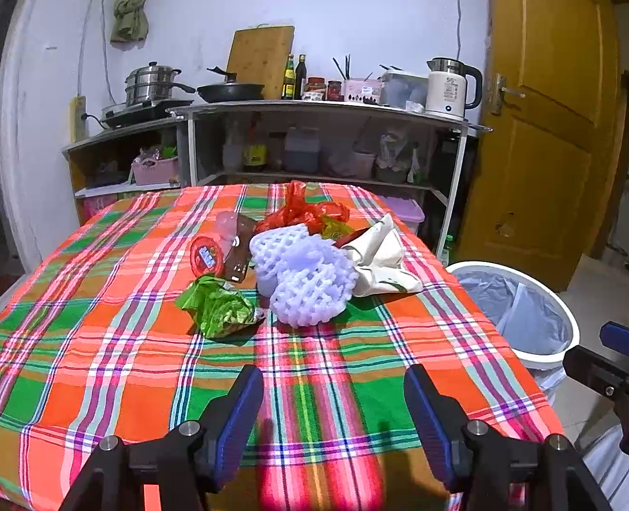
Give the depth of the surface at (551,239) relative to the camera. 1.118m
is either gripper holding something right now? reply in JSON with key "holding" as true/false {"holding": false}
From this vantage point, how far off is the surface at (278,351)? 0.208m
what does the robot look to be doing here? Probably clearing the trash off the table into a bin.
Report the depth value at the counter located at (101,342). 0.193m
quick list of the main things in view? plaid tablecloth, foam netting, crumpled wrappers and bags, trash bin, kettle, pans, cutting board, bottles, shelves, door, grippers
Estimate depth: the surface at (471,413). 0.154m
